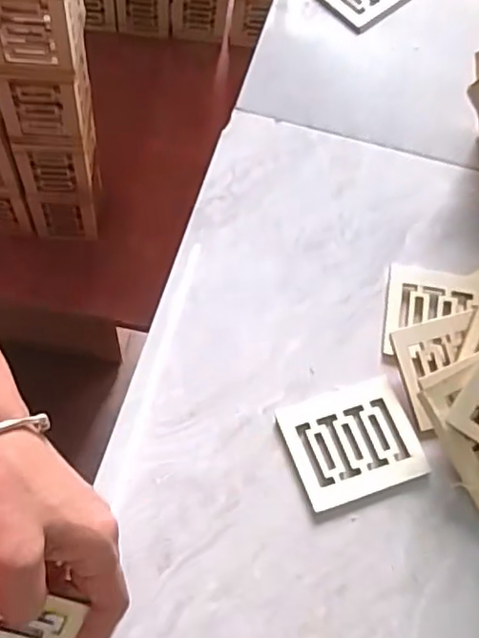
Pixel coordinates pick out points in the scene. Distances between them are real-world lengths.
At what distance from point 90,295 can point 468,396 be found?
0.44 metres

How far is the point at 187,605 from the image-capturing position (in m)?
0.35

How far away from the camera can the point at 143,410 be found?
401mm

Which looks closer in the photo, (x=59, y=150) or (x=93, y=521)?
(x=93, y=521)

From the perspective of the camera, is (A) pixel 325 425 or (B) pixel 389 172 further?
(B) pixel 389 172

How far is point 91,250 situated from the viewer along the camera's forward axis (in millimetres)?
720

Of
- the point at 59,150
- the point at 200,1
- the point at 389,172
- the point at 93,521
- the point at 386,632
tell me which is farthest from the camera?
the point at 200,1

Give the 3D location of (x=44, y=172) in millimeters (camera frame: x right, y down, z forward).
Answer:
(-194, -144, 609)

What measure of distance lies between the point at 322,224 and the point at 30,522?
0.990 ft

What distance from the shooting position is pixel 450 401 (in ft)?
1.29

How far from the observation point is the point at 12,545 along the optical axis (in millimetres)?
264

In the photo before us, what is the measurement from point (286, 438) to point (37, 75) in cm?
34.8

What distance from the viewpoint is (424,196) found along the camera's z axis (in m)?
0.50

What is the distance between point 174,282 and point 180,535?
174 millimetres

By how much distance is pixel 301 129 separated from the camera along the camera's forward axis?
1.681 feet

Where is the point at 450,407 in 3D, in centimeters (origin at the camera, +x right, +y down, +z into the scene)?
(12.8, 5.5, 39.0)

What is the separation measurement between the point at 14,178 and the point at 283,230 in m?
0.31

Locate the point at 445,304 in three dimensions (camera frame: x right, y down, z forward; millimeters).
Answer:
(143, -9, 453)

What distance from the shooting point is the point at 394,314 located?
0.45m

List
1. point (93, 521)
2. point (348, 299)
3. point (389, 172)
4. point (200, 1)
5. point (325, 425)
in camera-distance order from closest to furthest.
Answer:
point (93, 521) < point (325, 425) < point (348, 299) < point (389, 172) < point (200, 1)

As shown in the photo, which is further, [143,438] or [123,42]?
[123,42]

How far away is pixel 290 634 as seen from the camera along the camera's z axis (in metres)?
0.35

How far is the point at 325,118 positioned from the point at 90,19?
465 millimetres
